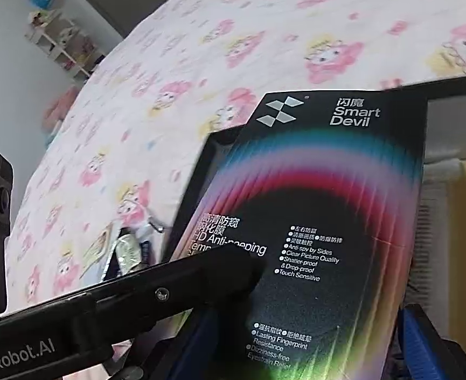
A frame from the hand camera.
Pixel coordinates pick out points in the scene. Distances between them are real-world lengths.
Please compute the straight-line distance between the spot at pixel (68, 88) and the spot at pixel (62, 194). 79.9 inches
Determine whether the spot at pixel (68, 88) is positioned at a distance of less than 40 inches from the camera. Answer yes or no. no
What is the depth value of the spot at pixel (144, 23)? 48.6 inches
